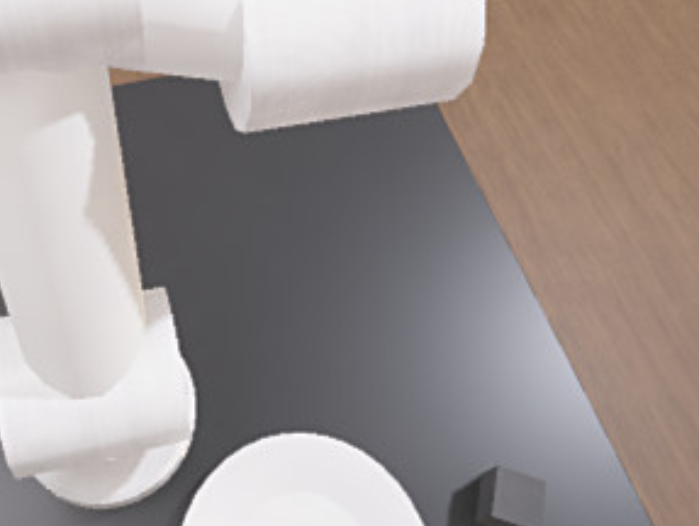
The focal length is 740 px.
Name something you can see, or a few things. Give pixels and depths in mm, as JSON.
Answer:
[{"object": "block", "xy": [512, 502], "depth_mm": 602}]

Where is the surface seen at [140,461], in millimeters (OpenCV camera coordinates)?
(-157, 147, 558)

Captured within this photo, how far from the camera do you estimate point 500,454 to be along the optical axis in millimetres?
654

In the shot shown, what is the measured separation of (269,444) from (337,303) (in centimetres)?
14.2

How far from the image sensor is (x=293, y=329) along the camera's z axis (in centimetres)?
66.1

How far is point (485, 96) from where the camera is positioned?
162.8cm

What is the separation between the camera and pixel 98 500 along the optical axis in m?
0.544

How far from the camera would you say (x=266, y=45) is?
32.1 centimetres

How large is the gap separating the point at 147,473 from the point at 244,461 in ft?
0.250

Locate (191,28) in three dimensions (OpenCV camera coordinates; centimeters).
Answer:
(-6.9, -10.2, 31.0)

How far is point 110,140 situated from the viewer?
36.0 centimetres

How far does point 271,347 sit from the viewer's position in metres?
0.651

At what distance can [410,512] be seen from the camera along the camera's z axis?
60.1 cm
